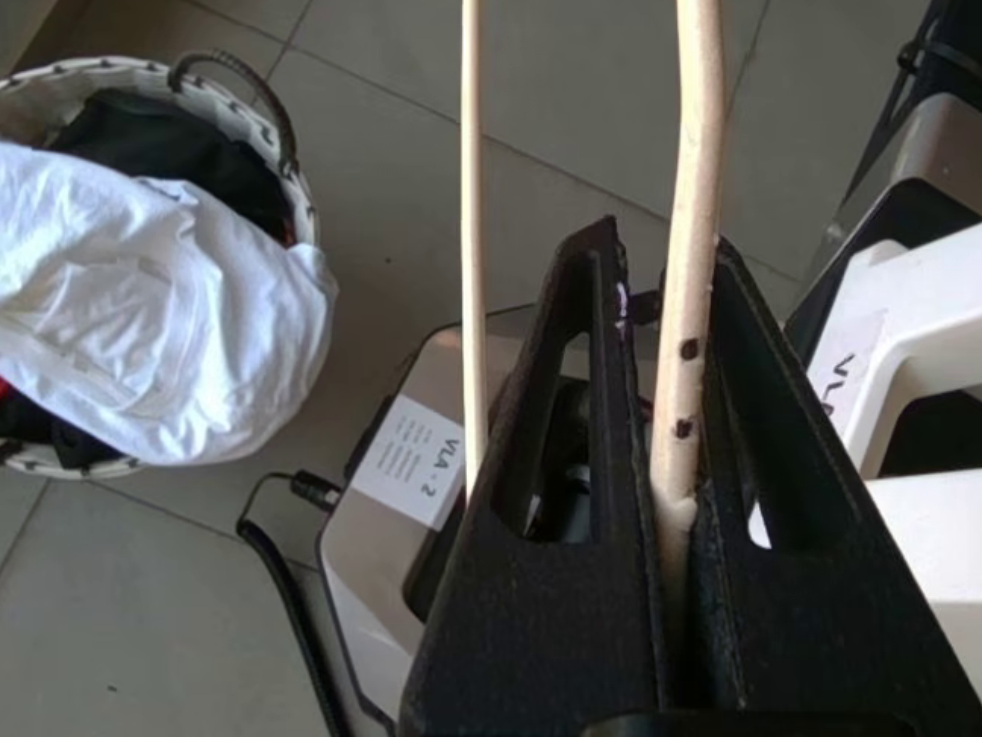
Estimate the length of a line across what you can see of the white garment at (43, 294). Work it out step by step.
Actual span ≈ 19.0 cm
Edge pixels: (9, 382), (94, 164)
Apparent span = √((94 - 9)² + (382 - 164)²) = 234 px
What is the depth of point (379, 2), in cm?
134.3
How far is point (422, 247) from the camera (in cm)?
128.0
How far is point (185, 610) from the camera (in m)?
1.100
